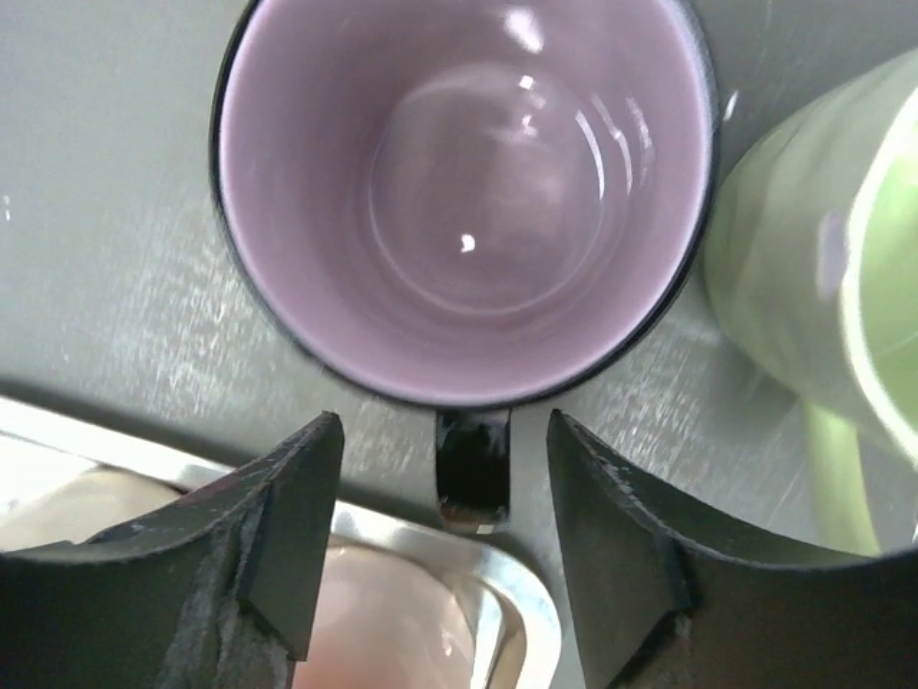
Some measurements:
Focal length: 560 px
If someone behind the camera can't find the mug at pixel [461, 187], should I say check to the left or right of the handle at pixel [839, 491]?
left

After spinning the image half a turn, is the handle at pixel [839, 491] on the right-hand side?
no

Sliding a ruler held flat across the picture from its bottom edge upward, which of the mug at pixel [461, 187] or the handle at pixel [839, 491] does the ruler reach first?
the handle

